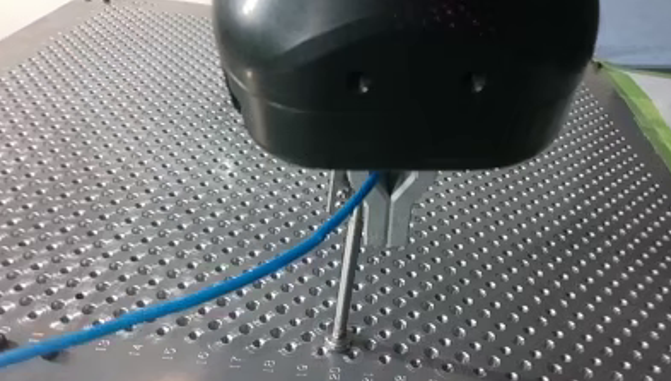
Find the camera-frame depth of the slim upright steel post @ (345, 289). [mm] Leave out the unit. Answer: 299
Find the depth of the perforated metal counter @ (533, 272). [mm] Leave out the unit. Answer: 403
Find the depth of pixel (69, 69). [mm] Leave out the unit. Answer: 612
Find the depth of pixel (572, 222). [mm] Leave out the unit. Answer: 462
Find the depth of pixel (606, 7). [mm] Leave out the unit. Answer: 963
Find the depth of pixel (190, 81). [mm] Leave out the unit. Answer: 620
